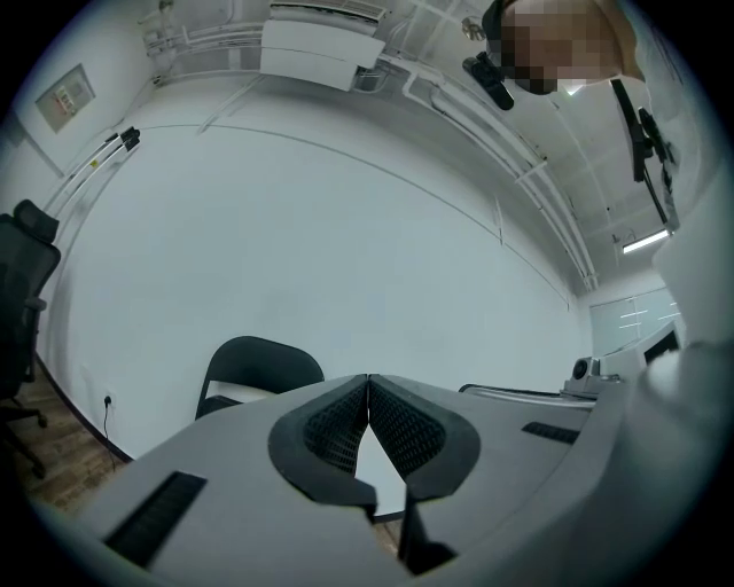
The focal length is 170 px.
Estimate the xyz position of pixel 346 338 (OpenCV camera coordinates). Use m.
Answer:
(-0.086, 0.206, 0.732)

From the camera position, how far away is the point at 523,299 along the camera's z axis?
1.318 metres

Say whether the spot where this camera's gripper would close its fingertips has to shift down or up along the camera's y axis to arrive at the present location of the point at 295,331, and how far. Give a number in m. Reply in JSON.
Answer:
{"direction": "down", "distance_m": 0.113}

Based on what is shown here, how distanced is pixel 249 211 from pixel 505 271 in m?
1.874

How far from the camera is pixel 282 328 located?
65.5 centimetres

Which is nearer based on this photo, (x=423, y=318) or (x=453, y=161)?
(x=423, y=318)

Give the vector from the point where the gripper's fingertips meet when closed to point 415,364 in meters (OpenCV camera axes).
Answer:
(0.235, 0.309, 0.698)

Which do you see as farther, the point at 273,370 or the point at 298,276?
the point at 298,276

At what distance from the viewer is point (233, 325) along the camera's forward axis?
58.9cm

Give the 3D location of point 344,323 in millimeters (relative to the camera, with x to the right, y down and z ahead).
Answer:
(-97, 142, 743)

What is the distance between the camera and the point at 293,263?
724 mm

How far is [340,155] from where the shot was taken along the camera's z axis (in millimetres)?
945

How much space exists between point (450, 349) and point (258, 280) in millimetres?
1026

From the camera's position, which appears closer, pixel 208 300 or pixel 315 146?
pixel 208 300

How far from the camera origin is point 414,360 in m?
0.811

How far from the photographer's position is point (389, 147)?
1.125 m

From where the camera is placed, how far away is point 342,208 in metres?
0.862

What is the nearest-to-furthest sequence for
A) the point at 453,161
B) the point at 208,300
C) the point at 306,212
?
1. the point at 208,300
2. the point at 306,212
3. the point at 453,161

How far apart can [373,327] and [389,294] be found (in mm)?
183

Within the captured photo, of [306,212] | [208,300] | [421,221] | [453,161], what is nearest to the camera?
[208,300]

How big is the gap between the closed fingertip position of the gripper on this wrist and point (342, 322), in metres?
0.647

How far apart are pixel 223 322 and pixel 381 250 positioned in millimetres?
798

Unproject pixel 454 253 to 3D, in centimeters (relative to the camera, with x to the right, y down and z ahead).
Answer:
(58.5, -25.0, 106.9)

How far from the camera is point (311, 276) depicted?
0.739m

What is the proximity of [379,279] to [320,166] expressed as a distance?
755 mm

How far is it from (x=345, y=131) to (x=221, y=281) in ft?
4.317

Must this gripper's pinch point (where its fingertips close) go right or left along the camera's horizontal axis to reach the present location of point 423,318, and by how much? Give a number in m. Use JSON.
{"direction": "right", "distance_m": 0.291}
